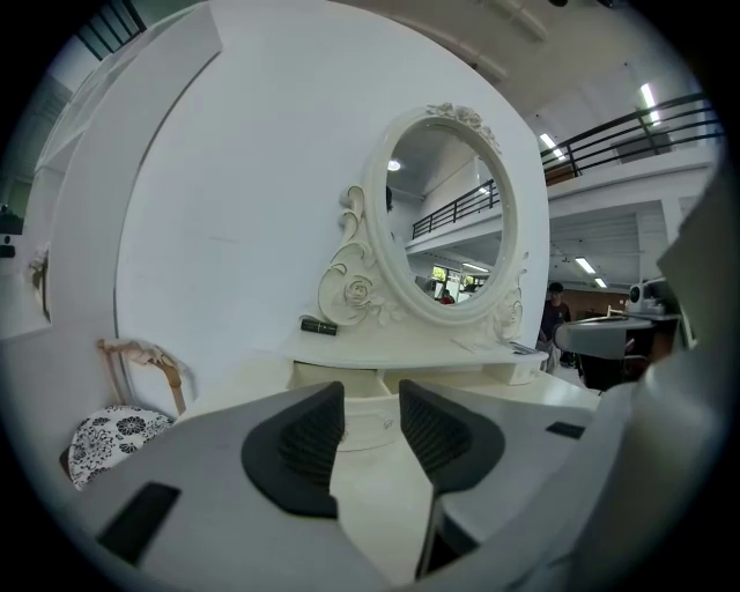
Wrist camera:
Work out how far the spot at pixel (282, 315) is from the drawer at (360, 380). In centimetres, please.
My estimate is 21.5 centimetres.
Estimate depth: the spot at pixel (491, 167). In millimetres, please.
448 millimetres, roughly.
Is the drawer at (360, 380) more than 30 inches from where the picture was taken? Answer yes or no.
no
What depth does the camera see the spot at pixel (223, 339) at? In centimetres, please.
It's 33.6 centimetres away.
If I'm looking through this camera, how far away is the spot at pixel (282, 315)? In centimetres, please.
The camera is 35.6 centimetres from the spot at pixel (282, 315).
